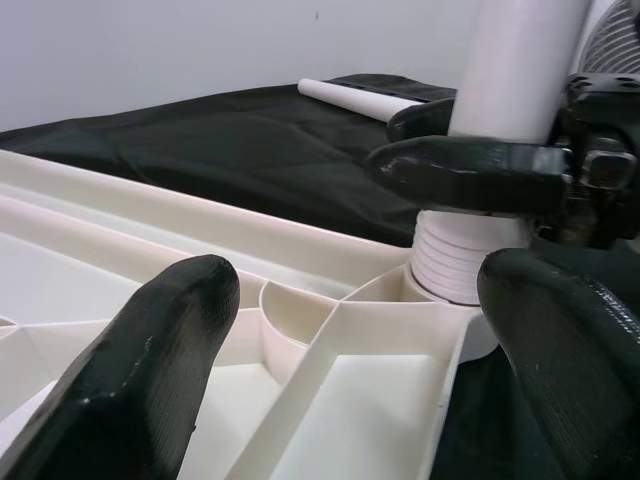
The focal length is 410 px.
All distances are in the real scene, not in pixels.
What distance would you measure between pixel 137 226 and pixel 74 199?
0.064 m

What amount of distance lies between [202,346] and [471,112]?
0.122 meters

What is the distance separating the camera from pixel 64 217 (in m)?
0.257

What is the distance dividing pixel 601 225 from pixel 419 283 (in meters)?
0.077

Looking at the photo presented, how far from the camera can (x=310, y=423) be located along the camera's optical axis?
15.5cm

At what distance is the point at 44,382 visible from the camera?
0.175 m

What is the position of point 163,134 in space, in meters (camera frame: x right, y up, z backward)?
(-0.179, 0.117, -0.445)

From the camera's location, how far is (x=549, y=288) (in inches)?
2.94

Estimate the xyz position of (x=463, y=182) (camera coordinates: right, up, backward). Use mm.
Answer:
(45, 19, -131)

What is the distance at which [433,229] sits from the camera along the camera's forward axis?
176 mm

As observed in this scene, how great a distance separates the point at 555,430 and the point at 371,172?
102mm

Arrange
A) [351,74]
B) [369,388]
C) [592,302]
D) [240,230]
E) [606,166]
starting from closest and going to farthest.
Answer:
1. [592,302]
2. [606,166]
3. [369,388]
4. [240,230]
5. [351,74]

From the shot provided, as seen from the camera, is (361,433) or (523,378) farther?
(361,433)

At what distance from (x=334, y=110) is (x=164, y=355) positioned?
1.662 feet

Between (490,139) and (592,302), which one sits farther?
(490,139)

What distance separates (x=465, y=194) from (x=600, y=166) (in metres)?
0.042

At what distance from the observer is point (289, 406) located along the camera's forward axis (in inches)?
5.93

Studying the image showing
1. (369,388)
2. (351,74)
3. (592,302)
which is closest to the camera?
(592,302)

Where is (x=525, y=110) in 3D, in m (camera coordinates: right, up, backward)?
(0.068, 0.044, -0.138)

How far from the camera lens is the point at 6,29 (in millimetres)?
410

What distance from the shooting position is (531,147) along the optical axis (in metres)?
0.130

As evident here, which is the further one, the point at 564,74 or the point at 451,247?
the point at 451,247

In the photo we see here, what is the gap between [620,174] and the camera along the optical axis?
128 mm
